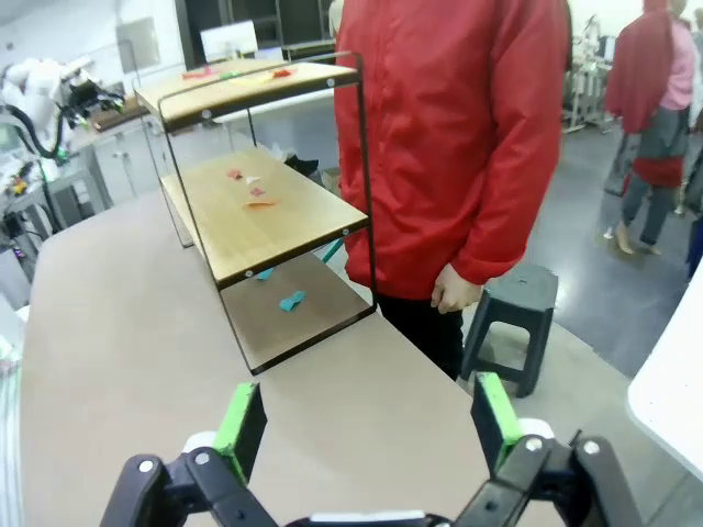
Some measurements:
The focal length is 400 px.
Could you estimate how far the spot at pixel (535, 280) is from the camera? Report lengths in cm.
125 cm
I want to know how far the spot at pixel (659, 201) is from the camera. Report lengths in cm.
167 cm
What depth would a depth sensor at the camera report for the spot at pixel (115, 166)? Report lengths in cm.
332 cm
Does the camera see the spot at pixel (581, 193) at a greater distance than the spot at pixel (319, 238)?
yep
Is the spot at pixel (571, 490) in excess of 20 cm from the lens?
nope
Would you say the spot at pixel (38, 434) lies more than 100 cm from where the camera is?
nope
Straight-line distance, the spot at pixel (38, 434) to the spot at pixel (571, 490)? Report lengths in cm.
65 cm
